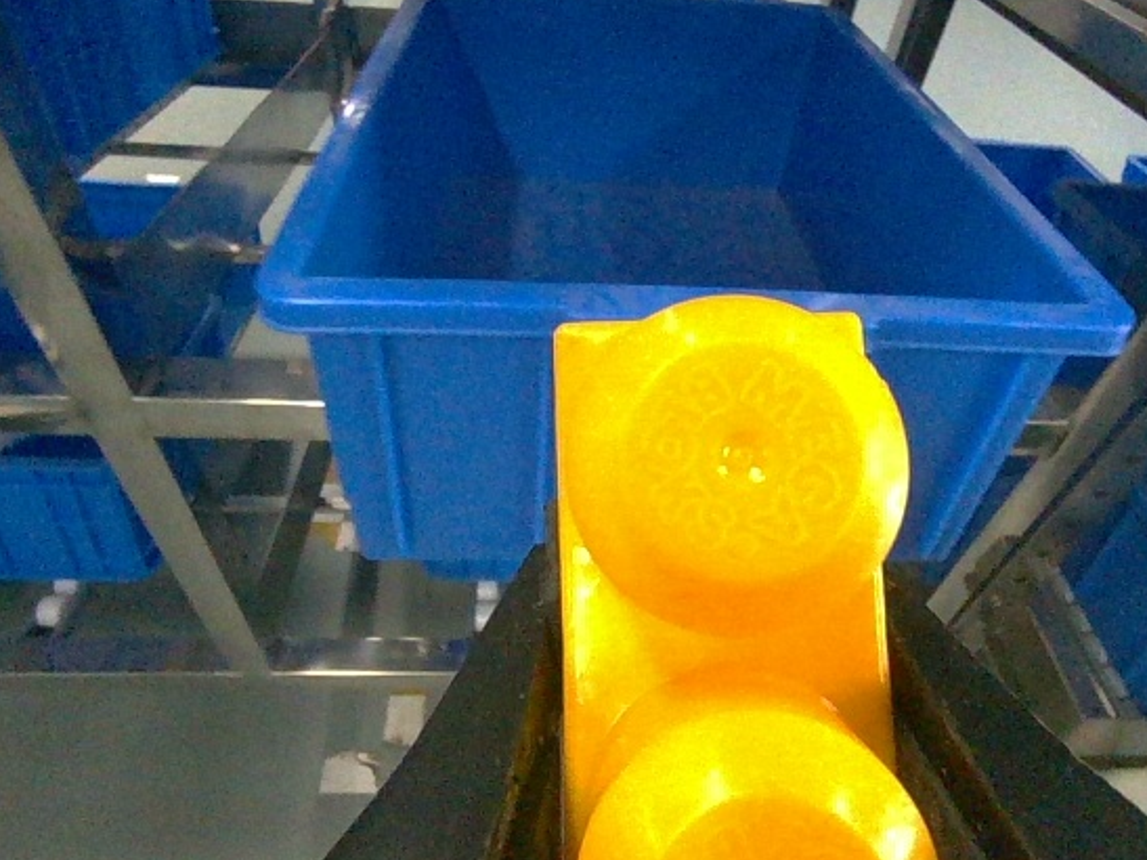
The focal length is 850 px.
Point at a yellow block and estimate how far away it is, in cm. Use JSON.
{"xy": [739, 498], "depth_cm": 6.6}
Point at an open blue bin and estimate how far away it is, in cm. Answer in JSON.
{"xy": [667, 204], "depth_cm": 77.6}
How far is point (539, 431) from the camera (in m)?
0.376
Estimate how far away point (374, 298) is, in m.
0.320
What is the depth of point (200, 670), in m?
0.831
